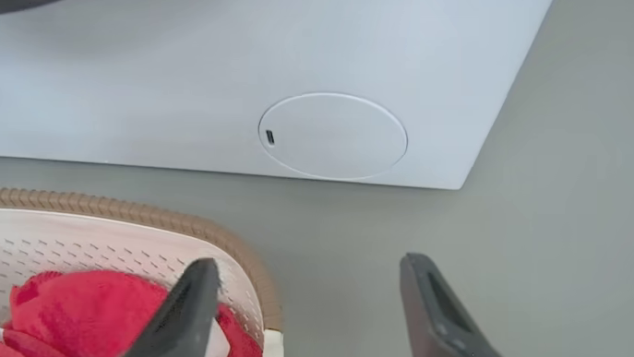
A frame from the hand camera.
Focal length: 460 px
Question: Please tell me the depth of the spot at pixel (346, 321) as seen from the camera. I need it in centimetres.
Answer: The spot at pixel (346, 321) sits about 35.2 cm away.

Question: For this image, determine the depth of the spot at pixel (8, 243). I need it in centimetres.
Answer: Maybe 29.1 cm.

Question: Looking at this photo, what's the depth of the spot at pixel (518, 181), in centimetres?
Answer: Somewhere near 39.3 cm.

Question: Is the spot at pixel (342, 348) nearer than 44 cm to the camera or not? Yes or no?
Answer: Yes.

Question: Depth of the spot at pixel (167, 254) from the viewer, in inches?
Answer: It's about 10.6 in away.

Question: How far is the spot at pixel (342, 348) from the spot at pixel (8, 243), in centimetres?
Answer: About 24.4 cm apart.

